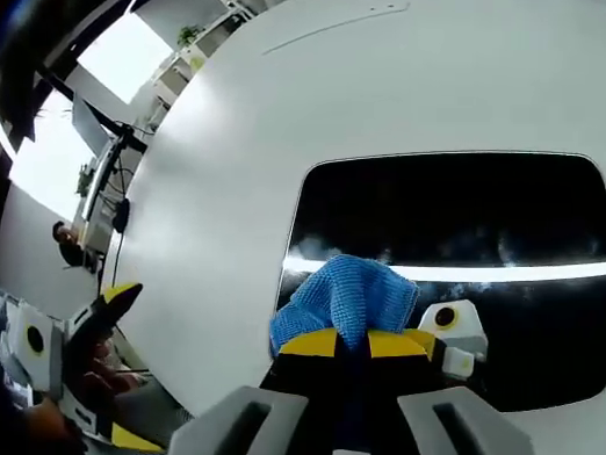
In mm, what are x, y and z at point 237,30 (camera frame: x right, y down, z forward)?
(-337, -870, 806)

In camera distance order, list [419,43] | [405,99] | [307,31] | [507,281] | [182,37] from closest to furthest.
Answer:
[507,281] < [405,99] < [419,43] < [307,31] < [182,37]

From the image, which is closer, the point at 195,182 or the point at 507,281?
the point at 507,281

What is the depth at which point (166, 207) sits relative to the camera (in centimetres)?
34.2

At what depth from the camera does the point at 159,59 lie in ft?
11.158

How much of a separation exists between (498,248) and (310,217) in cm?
12.8

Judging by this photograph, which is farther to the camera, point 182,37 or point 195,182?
point 182,37

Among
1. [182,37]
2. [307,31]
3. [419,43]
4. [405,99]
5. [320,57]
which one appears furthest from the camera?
[182,37]

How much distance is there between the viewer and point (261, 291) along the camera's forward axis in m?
0.185

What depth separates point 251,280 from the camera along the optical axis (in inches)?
7.65

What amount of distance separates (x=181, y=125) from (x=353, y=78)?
42.5 cm

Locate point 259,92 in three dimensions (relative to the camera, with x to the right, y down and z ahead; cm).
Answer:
(-7.1, -20.0, 32.2)

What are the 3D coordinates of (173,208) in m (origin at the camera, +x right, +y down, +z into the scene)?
(-0.192, -0.026, 0.323)

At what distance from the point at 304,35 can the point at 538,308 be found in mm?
509

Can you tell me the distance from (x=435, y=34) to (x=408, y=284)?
0.978ft

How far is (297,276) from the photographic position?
0.546ft

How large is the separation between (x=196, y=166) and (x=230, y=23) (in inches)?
167.83

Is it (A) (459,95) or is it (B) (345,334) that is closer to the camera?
(B) (345,334)

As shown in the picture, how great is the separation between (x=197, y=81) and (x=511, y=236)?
83.9 centimetres

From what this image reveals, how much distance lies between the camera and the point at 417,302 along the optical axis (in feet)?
0.390

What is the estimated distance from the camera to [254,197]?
0.228 m

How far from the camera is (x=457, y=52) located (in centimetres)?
16.8

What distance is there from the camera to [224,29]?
9.302 feet
